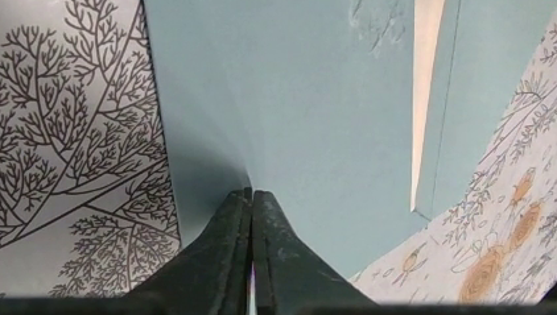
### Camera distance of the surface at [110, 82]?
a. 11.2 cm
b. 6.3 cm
a. 11.2 cm

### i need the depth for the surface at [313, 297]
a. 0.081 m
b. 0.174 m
a. 0.081 m

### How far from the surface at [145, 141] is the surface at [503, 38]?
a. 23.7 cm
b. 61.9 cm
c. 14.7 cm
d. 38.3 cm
c. 14.7 cm

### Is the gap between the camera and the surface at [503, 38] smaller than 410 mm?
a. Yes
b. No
a. Yes

